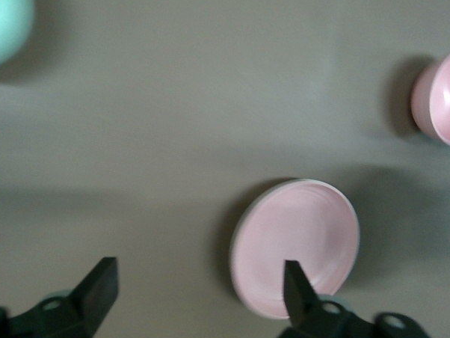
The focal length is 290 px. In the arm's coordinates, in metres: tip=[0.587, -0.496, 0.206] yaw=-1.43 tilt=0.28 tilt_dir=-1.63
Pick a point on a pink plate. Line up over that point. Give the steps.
Pink plate: pixel (303, 222)
Spot straight below the gripper: (166, 193)
Gap right in the picture ≈ 0.188 m
Gap up in the picture ≈ -0.055 m
Picture right, in the arm's axes = (cos(yaw), sin(yaw)) = (cos(-1.43), sin(-1.43)) = (0.140, -0.990)
Picture up, in the arm's axes = (-sin(yaw), cos(yaw)) = (0.990, 0.140)
Move = gap right · picture right + gap up · picture up = 0.188 · (0.140, -0.990) + (-0.055) · (0.990, 0.140) = (-0.028, -0.194) m
Goal = tip + move = (0.587, -0.496) + (-0.028, -0.194) = (0.559, -0.690) m
Length of the move = √((-0.028)² + (-0.194)²) = 0.196 m
Lined up before moving (within 0.02 m)? 0.196 ≥ 0.02, so no
